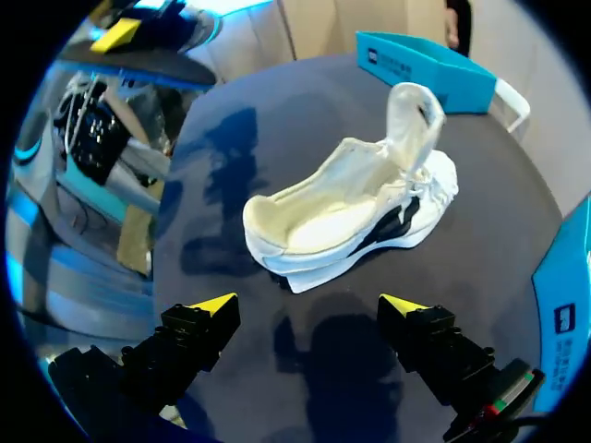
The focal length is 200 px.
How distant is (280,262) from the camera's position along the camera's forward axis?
157 mm

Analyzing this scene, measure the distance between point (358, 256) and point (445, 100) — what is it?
0.425 meters

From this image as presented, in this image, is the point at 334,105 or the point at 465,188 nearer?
the point at 465,188

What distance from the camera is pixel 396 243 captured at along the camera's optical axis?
0.215 metres

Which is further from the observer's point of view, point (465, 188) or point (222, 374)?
point (465, 188)

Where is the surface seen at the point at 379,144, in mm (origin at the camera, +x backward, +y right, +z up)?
(-171, 71, 82)

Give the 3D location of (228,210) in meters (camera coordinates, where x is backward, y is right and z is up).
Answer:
(-0.292, -0.128, 0.026)

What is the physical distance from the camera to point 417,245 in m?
0.224

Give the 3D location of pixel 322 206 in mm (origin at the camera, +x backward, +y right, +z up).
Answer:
(-217, 16, 23)

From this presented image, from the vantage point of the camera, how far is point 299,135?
346 millimetres

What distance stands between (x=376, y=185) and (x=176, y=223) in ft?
1.114

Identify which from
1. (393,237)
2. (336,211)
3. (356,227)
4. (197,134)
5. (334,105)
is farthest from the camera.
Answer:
(197,134)

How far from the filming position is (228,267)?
0.823 ft

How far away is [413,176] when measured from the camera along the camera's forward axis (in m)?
0.149

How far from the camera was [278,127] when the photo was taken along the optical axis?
0.370 m

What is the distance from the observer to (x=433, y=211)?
196 mm

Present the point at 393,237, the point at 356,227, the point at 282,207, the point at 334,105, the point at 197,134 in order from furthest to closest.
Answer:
the point at 197,134 > the point at 334,105 > the point at 393,237 > the point at 282,207 > the point at 356,227

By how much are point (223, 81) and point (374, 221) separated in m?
2.082

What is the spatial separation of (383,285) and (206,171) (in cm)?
37.7

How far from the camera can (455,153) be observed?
277mm

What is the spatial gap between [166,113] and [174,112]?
10.1cm

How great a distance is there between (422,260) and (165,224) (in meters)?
0.438

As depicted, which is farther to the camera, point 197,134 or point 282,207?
point 197,134
